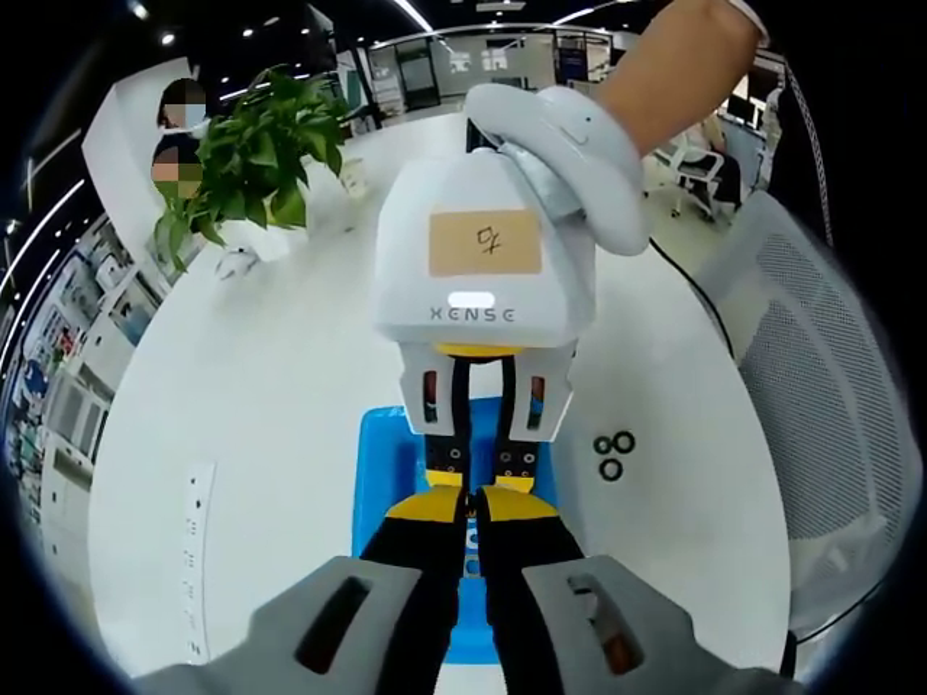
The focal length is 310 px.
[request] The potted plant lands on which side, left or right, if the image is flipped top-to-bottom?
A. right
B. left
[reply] B
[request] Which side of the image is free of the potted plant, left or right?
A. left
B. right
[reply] B
